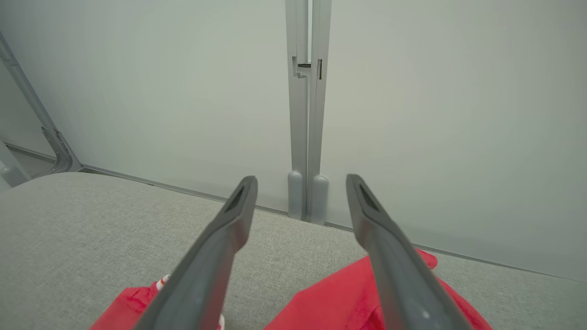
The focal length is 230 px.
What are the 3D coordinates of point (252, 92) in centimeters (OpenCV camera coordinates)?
(-8.7, -15.5, 48.9)

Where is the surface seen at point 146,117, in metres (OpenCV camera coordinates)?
(-0.413, -0.131, 0.628)

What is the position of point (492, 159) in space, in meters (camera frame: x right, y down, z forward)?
(0.366, -0.009, 0.405)

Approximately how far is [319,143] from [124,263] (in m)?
0.392

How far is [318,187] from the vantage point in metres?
0.570

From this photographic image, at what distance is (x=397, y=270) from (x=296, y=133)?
1.508ft

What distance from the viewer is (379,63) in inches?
15.11

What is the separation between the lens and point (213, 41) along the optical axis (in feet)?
1.491

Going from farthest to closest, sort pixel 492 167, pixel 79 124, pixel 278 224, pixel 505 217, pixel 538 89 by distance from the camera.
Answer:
pixel 79 124 > pixel 505 217 > pixel 492 167 > pixel 538 89 > pixel 278 224

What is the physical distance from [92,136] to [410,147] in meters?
0.983

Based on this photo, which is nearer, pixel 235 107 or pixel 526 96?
pixel 526 96

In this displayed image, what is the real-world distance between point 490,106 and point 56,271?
62.9 centimetres

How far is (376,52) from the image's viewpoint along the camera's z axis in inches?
14.82

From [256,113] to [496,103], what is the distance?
44.6cm

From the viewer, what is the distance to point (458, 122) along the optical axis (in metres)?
0.393

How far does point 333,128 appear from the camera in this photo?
47.6cm

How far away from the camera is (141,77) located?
560 millimetres

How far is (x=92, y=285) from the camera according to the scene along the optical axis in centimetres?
21.3

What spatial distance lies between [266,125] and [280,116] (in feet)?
0.144

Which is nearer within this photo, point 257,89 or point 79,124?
point 257,89

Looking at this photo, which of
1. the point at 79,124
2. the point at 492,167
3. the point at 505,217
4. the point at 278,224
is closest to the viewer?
the point at 278,224

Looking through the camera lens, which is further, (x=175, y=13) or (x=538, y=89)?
(x=175, y=13)

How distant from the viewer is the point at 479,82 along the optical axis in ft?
1.153
